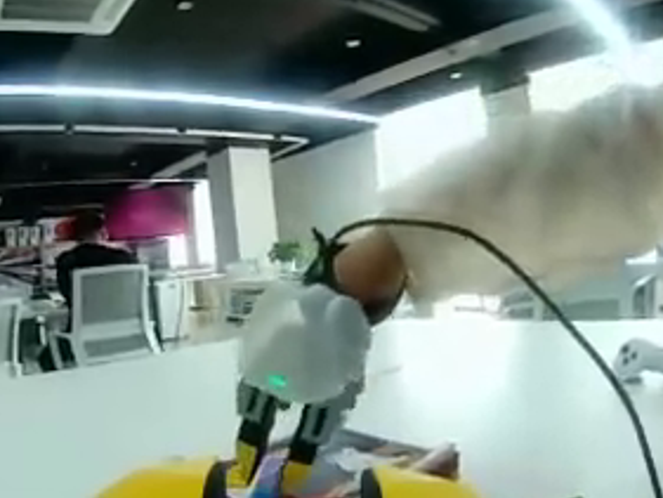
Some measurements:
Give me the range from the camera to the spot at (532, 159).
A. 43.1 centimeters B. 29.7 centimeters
B
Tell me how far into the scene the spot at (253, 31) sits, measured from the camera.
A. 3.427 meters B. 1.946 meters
A
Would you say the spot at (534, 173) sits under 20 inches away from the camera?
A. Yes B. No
A
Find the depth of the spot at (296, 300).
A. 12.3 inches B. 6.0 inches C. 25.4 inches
A
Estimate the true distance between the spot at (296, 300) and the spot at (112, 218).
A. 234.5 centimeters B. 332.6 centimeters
B
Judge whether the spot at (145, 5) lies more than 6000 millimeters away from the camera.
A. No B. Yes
A
